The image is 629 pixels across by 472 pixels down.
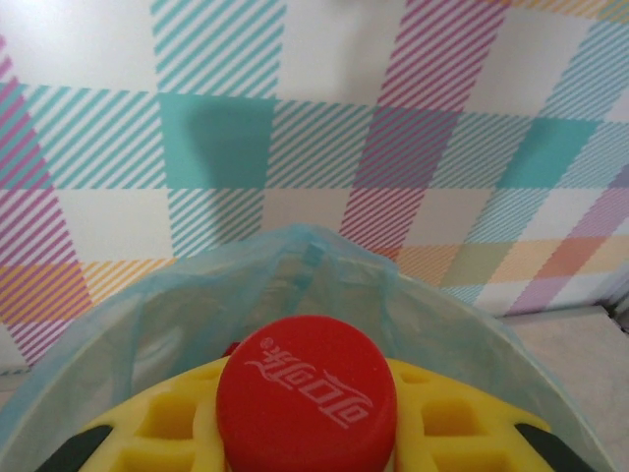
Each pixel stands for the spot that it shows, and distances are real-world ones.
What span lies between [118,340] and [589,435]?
0.755ft

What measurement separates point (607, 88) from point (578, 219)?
204mm

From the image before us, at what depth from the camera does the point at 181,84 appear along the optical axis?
0.919ft

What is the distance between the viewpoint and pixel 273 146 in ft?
1.10

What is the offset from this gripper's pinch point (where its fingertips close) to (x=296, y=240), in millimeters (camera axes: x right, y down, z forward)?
(-8, -33, 137)

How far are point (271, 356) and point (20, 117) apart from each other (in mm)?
301

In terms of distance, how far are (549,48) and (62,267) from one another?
0.49m

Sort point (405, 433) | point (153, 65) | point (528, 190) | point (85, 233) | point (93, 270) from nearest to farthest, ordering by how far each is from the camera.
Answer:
point (405, 433) → point (153, 65) → point (85, 233) → point (93, 270) → point (528, 190)

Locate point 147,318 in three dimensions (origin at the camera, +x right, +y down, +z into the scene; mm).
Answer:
(-81, 41, 194)

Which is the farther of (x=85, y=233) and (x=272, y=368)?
(x=85, y=233)

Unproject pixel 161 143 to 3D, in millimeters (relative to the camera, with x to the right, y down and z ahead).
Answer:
(-118, -76, 308)

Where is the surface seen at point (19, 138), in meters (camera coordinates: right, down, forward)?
(-0.212, -0.073, 0.280)

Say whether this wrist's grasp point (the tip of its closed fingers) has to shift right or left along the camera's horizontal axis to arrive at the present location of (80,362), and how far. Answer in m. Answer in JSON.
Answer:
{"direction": "left", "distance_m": 0.101}

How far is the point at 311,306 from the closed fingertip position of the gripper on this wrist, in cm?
16.8

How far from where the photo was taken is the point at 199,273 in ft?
0.69

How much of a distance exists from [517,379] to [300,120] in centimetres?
24.2

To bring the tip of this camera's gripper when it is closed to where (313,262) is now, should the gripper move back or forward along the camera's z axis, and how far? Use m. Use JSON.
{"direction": "forward", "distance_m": 0.140}

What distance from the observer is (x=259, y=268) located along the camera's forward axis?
0.730 feet

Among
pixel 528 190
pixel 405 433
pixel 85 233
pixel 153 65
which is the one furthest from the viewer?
pixel 528 190

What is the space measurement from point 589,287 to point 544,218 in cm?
27.9

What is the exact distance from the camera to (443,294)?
0.762ft

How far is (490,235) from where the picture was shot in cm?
49.8

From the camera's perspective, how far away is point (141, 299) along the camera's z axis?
0.19m

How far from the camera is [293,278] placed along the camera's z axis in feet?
0.78

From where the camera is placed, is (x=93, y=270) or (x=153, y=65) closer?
(x=153, y=65)

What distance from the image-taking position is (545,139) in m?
0.40

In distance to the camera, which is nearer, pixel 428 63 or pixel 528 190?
pixel 428 63
